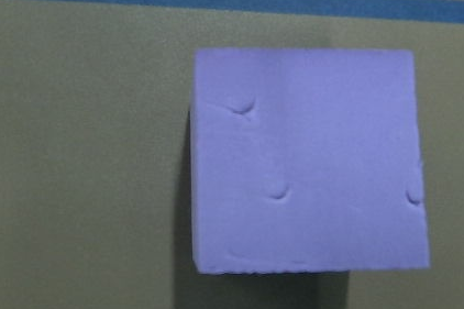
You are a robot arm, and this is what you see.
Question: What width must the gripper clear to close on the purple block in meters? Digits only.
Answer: 0.062

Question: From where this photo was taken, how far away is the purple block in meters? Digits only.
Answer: 0.136

